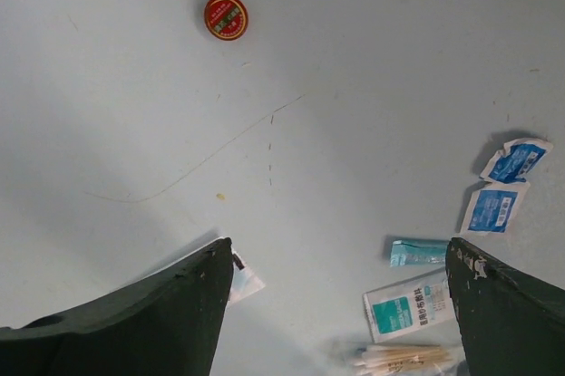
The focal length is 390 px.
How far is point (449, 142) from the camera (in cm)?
29.6
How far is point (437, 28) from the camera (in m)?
0.261
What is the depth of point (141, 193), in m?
0.275
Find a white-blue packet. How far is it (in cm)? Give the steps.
Pixel: (513, 160)
Edge pixels: (498, 182), (533, 139)
Apparent span = sqrt((533 - 498)**2 + (182 - 139)**2) = 55 px
Physical span ~ 4.2 cm
Distance = focal length * physical span / apparent span = 390 * 4.2 / 55 = 29.8 cm
